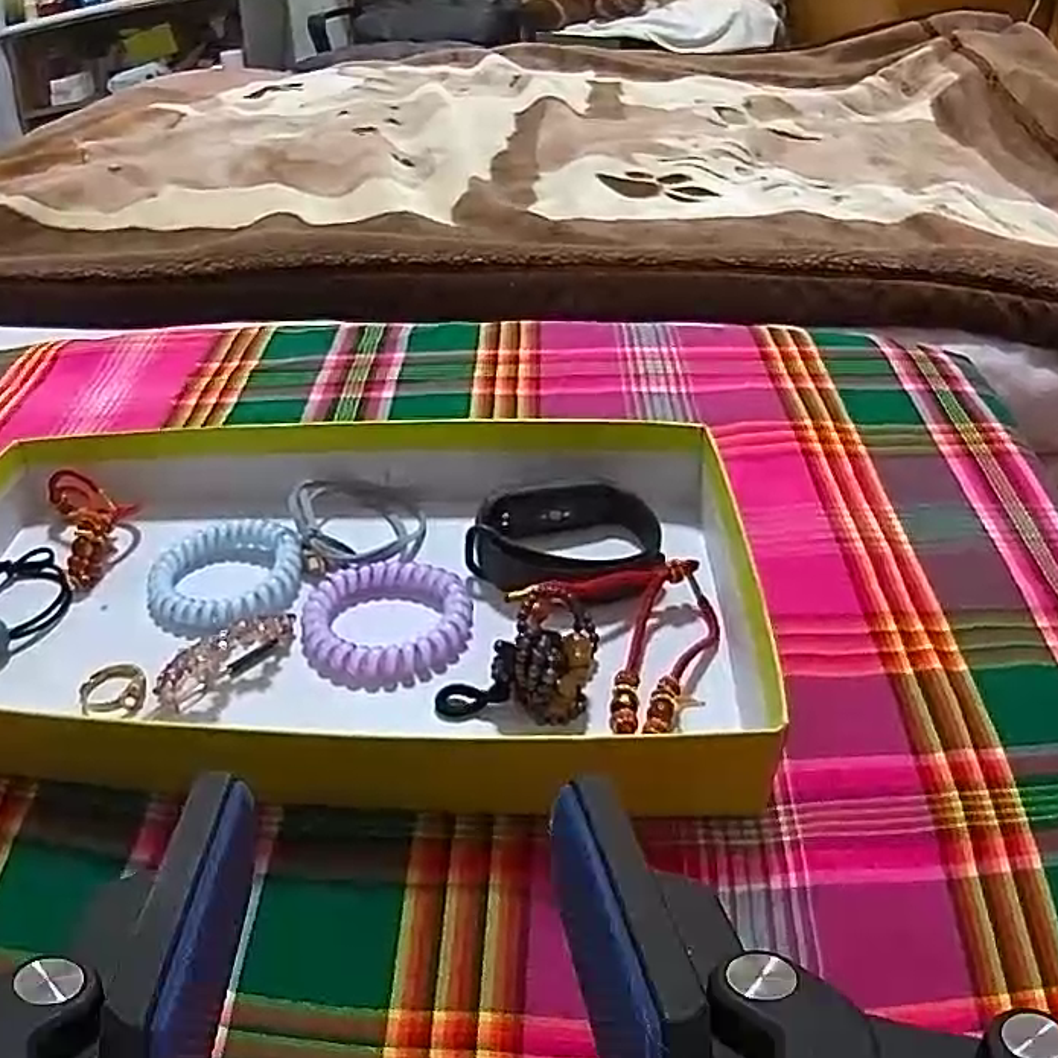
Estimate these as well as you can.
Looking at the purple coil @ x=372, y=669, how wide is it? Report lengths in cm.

About 5.4 centimeters

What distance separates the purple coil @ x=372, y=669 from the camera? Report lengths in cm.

About 27.9 centimeters

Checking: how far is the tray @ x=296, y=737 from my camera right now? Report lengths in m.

About 0.226 meters

